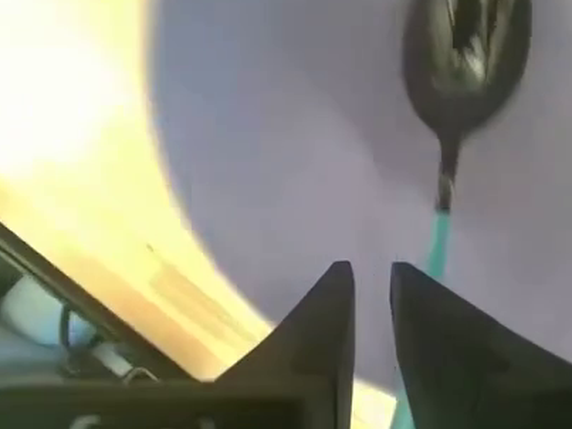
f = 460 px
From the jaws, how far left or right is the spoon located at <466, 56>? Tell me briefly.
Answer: 1.3 inches right, approximately.
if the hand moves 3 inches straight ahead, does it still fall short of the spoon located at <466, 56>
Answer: Nope
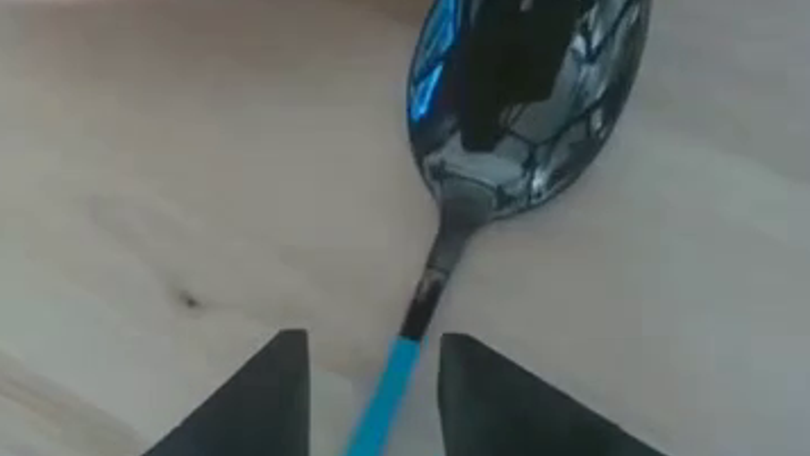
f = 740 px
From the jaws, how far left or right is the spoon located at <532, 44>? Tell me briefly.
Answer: 0.9 inches right, approximately.
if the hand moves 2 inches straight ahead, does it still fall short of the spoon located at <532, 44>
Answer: Nope
